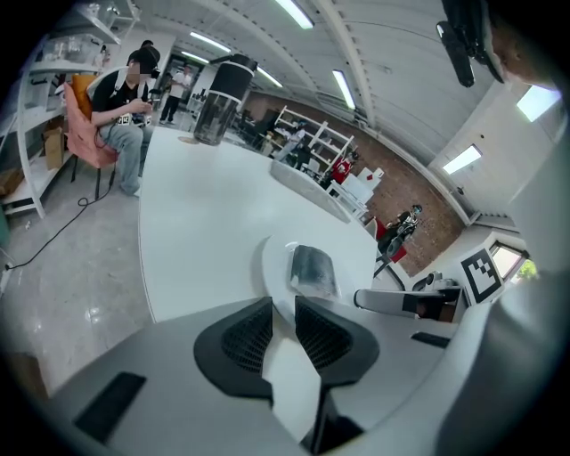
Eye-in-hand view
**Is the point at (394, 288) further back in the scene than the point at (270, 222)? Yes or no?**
Yes

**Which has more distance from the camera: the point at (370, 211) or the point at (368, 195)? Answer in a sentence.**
The point at (370, 211) is more distant.

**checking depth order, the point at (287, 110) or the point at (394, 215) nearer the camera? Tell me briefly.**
The point at (394, 215), it seems.

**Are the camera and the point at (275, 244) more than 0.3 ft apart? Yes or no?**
Yes

